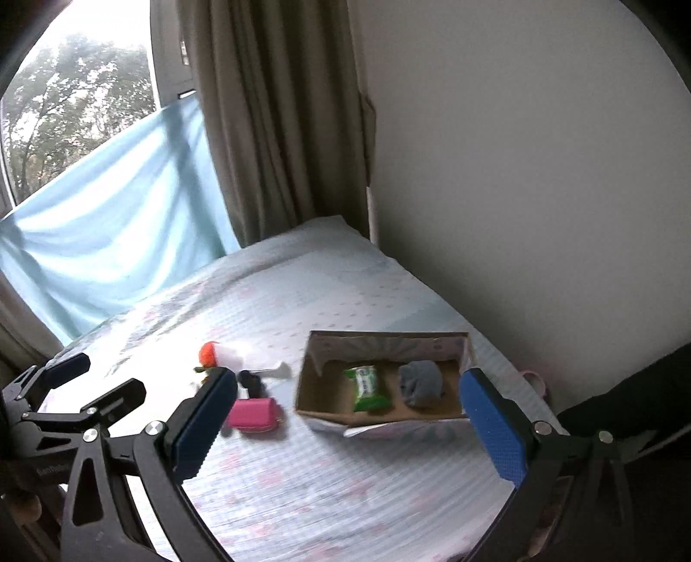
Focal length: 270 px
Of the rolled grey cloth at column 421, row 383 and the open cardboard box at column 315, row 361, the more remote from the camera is the open cardboard box.
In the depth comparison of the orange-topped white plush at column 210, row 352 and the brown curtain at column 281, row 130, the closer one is the orange-topped white plush.
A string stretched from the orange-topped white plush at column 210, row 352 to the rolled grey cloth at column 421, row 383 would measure 44.8 cm.
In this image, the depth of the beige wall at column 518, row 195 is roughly 44.6 cm.
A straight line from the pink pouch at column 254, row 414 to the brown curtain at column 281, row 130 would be 83.5 cm long.
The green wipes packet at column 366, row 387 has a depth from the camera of 45.7 cm.
